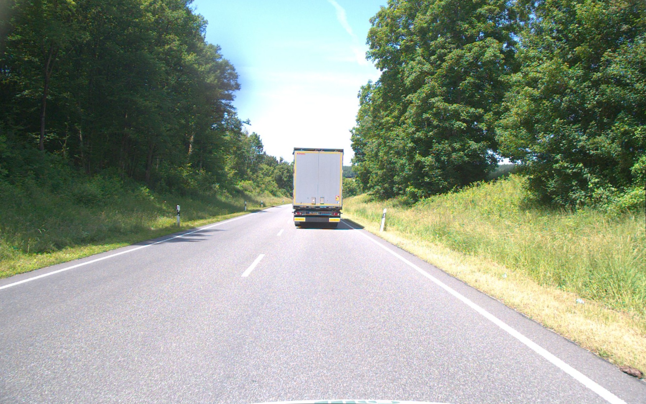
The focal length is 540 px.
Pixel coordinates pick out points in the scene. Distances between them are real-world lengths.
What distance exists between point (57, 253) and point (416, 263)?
969cm

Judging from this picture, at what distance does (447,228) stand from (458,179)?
64.0 feet

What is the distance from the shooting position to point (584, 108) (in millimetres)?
17752

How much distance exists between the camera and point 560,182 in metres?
21.3

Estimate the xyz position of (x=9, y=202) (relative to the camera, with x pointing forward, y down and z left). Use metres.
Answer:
(20.13, 0.15, 11.82)

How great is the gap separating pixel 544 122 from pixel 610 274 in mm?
11189

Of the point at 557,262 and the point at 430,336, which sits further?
the point at 557,262

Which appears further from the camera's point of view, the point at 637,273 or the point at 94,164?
the point at 94,164

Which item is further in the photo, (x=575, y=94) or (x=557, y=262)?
(x=575, y=94)

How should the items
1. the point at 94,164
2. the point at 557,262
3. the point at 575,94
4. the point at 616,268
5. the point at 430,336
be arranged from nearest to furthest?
the point at 430,336 < the point at 616,268 < the point at 557,262 < the point at 575,94 < the point at 94,164

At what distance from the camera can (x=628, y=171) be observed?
17.4 m

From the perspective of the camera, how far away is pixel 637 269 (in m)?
8.96

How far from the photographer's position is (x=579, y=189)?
59.3ft

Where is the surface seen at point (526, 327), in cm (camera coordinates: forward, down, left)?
(663, 149, -242)

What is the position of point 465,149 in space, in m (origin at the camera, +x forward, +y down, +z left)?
(36.43, -3.12, -9.18)

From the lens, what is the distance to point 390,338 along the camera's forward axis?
6058 mm

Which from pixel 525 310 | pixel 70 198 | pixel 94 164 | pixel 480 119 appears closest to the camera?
pixel 525 310

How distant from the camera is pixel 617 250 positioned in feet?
33.0

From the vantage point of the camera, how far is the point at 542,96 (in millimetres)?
18237

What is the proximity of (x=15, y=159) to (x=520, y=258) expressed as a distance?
24.9 m

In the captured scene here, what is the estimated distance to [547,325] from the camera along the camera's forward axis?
671 centimetres

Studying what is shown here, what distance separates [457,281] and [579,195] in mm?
9628

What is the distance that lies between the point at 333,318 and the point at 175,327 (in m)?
2.00
